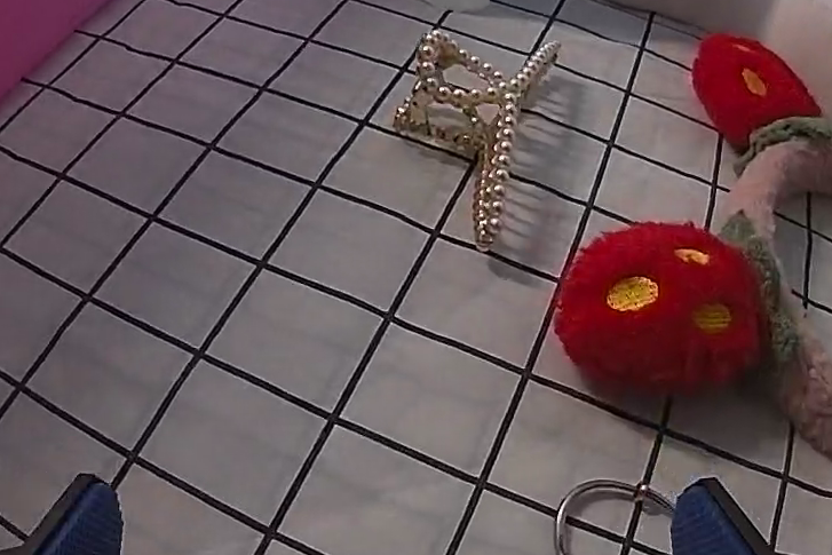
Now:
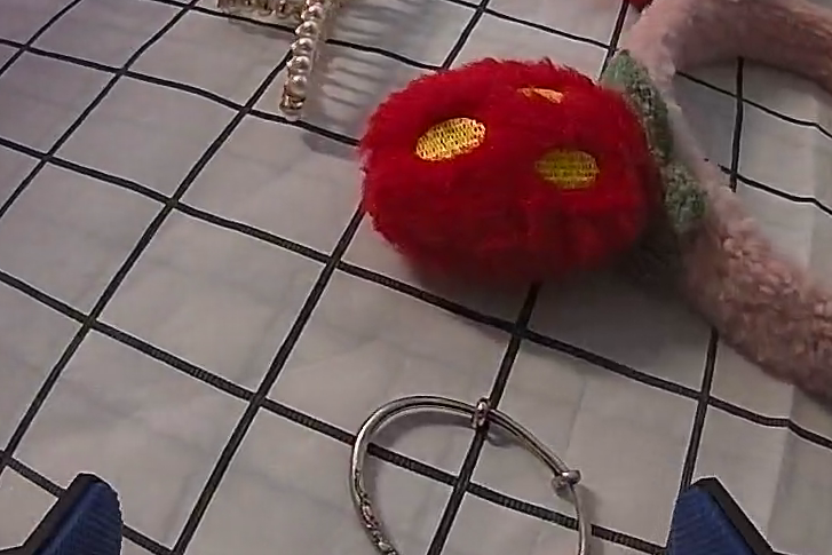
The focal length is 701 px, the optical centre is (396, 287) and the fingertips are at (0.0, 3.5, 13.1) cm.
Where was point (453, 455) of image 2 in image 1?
[620, 522]
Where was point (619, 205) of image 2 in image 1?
[743, 345]
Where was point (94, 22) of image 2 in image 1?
[275, 128]
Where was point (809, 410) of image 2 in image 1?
out of view
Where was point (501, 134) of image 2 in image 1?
[670, 293]
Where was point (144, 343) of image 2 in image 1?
[385, 438]
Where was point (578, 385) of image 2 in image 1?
[700, 469]
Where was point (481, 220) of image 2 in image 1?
[655, 357]
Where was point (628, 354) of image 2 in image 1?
[735, 445]
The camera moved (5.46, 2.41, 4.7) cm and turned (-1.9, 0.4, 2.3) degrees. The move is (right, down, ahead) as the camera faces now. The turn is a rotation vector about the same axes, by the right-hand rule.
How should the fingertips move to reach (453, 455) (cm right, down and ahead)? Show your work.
Match in image 1: (620, 522)
Lens distortion: too large to triangulate
Estimated depth ~ 14.3 cm
Right of the camera = (x - centre x) * depth / focal length = (453 - 396) * 14.3 / 701 = 1.2 cm
Down from the camera = (y - centre y) * depth / focal length = (455 - 287) * 14.3 / 701 = 3.4 cm
Offset = (right, down, depth) - fingertips = (1.2, 3.4, 14.3) - (0.0, 3.5, 13.1) = (1.2, -0.1, 1.2) cm
Between the fingers? maybe
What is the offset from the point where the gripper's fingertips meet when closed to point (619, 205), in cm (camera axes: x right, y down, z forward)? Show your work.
Match in image 1: (743, 345)
Lens distortion: too large to triangulate
Estimated depth ~ 14.2 cm
Right of the camera ~ 4.7 cm
Down from the camera ~ -1.7 cm
Offset = (right, down, depth) - fingertips = (4.7, -1.7, 14.2) - (0.0, 3.5, 13.1) = (4.7, -5.2, 1.1) cm
Between the fingers? no
